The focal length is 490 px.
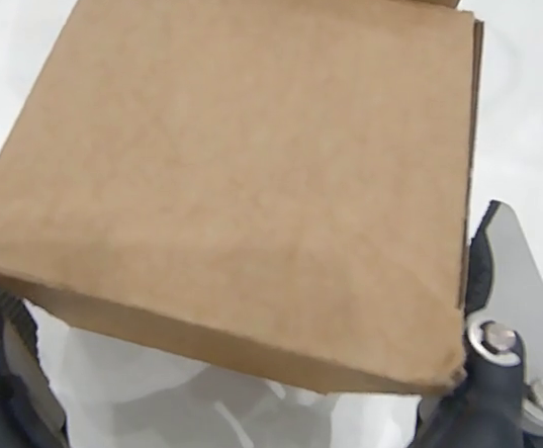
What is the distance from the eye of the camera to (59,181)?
0.075 m

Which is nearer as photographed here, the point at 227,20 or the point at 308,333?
the point at 308,333

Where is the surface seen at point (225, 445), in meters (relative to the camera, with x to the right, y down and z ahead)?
(-0.013, 0.061, 0.139)

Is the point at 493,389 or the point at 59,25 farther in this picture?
the point at 59,25

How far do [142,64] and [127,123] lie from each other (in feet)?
0.044

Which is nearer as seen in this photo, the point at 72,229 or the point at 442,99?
the point at 72,229

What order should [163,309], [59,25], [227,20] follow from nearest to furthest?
[163,309]
[227,20]
[59,25]

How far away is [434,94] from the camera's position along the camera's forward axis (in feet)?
0.310

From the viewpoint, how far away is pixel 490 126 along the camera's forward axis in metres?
0.196

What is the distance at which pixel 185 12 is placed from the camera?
92 mm

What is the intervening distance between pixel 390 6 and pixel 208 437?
120 millimetres

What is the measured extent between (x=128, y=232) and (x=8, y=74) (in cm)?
13.2

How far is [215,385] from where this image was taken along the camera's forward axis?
0.144m

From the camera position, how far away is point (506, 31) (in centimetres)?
21.7

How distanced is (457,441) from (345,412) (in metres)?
0.078

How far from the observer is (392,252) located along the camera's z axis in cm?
7.9

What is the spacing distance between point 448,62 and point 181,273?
0.227 ft

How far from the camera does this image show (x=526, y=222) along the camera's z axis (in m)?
0.183

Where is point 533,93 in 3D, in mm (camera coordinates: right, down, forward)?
(112, -55, 207)

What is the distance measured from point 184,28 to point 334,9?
0.032 meters

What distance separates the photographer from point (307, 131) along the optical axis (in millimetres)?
86

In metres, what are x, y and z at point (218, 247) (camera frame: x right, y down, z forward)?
(-0.008, 0.004, 0.074)

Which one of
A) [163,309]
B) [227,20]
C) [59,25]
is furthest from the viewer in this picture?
[59,25]
